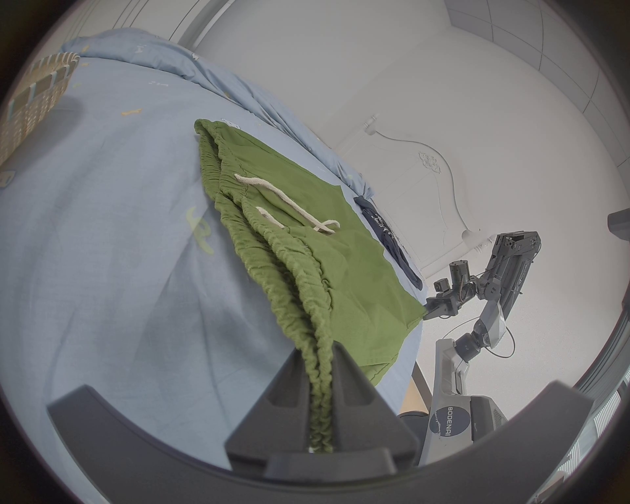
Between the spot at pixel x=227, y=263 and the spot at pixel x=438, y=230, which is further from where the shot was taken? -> the spot at pixel x=438, y=230
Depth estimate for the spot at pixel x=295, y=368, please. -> ~6.4 centimetres
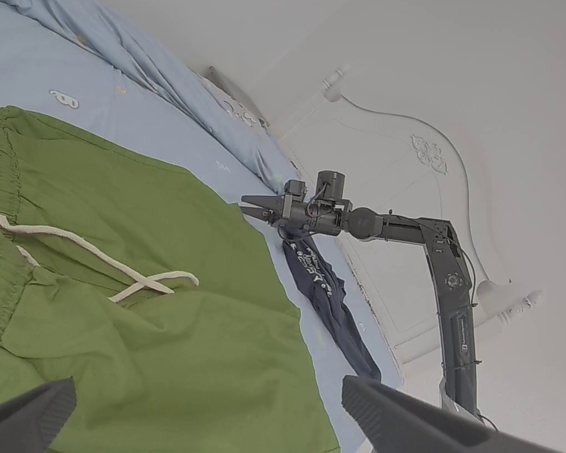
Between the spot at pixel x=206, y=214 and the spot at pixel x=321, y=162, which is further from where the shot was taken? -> the spot at pixel x=321, y=162
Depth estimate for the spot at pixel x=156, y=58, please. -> ~62.4 centimetres
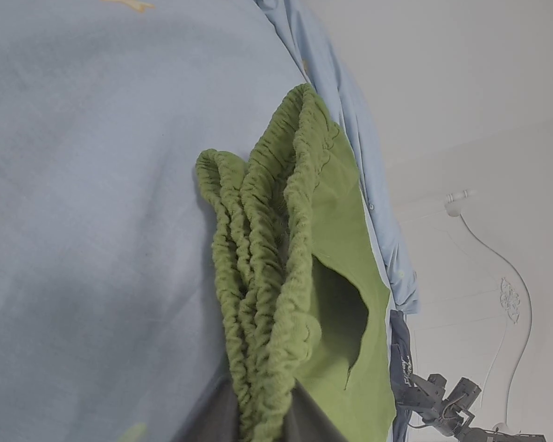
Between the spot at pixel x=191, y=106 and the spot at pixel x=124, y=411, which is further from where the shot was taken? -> the spot at pixel x=191, y=106
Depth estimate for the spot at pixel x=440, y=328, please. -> ~99.1 centimetres
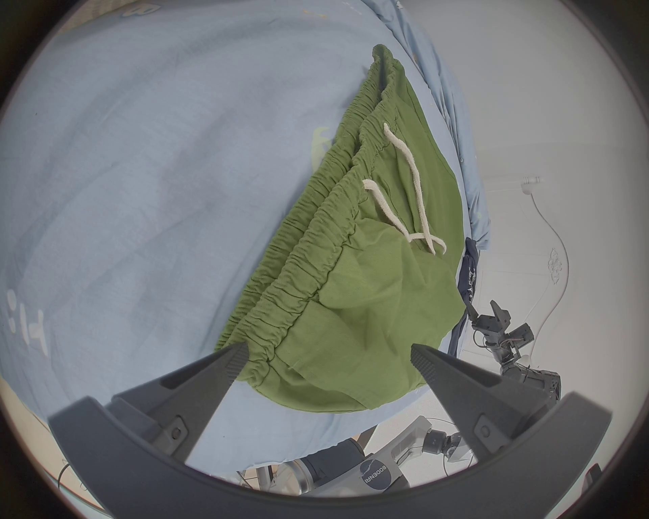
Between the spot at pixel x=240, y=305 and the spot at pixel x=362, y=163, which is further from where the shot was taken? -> the spot at pixel x=362, y=163
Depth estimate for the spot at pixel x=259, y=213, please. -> ~10.0 centimetres
